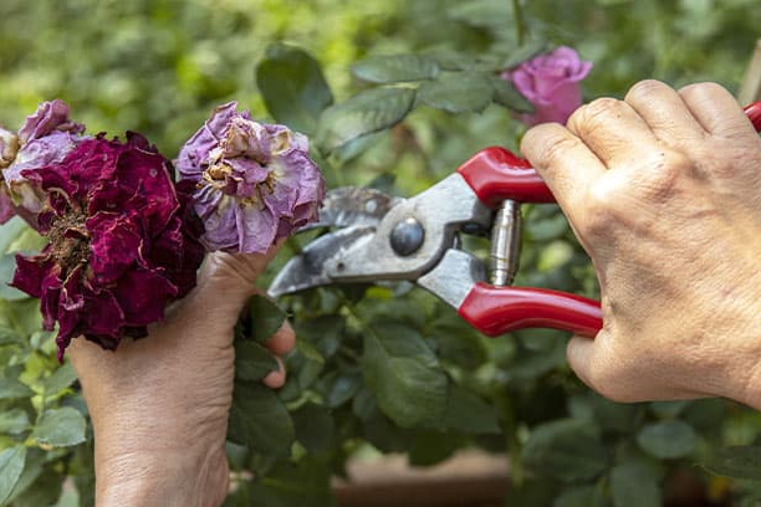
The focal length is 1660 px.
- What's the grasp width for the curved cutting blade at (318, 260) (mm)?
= 19
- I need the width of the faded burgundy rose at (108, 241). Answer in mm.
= 74
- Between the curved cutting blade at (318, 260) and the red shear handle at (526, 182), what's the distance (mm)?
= 102
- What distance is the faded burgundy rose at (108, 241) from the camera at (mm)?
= 574
